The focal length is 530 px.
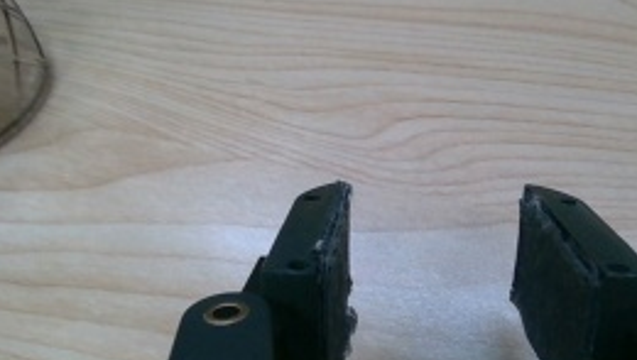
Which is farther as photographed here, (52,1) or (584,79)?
(52,1)

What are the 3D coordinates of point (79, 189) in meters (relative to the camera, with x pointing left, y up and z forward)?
(0.069, -0.003, 0.166)

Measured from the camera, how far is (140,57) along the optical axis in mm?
199

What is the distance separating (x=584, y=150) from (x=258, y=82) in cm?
10.3

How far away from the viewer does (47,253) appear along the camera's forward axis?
15.4cm

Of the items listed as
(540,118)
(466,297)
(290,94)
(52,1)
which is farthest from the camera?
(52,1)

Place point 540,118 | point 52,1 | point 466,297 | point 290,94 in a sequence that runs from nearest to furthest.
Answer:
point 466,297
point 540,118
point 290,94
point 52,1

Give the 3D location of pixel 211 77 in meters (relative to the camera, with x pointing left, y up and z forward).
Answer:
(0.034, 0.034, 0.186)

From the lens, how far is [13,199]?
16.9 cm

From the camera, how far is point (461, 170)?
14.3cm

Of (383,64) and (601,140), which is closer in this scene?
(601,140)

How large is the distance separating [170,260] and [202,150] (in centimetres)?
3.7

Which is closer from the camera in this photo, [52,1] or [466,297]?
[466,297]

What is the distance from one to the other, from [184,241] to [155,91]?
62 millimetres

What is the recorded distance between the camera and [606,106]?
14.6 centimetres

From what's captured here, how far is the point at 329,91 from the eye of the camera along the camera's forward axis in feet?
0.561

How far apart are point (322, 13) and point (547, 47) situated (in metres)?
0.080

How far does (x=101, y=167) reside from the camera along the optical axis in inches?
6.67

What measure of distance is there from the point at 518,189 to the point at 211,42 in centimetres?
12.0

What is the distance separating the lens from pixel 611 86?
0.150m

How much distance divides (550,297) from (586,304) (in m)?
0.014

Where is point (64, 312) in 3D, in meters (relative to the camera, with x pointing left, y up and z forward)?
(0.063, -0.033, 0.141)

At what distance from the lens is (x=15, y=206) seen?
16.6 cm
